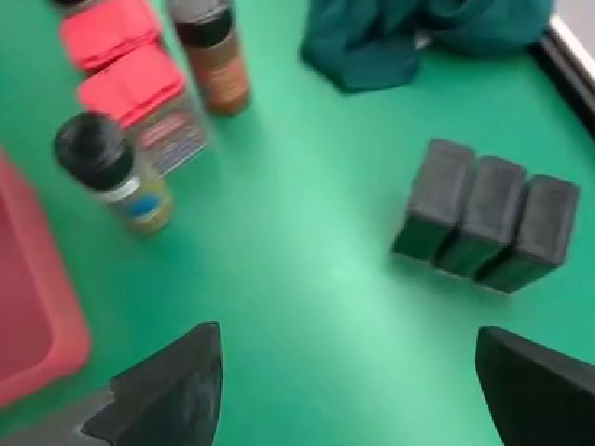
> Operator question: is the dark-lidded jar near (112, 171) to the gripper's left in this view?
Yes
> State the gripper-frame displacement from the fingertips to the brown jar near (213, 58). Reply in plain English.
Go 3.1 inches to the left, 3.0 inches up and 10.6 inches forward.
> Seen from my wrist camera, is the dark-lidded jar near (112, 171) above or below my line, and how far? Reply in plain English.
Go 0.3 inches up.
> What's the remaining forward stroke to the dark-lidded jar near (112, 171)? Reply in plain English.
7.4 inches from the fingertips.
